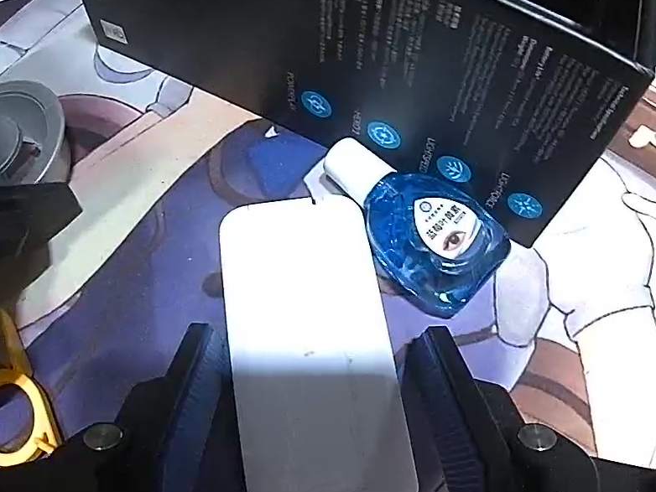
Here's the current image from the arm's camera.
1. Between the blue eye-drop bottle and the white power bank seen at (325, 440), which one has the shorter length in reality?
the blue eye-drop bottle
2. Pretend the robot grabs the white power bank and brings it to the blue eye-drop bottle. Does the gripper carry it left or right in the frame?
right
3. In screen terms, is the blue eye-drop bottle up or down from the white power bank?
up
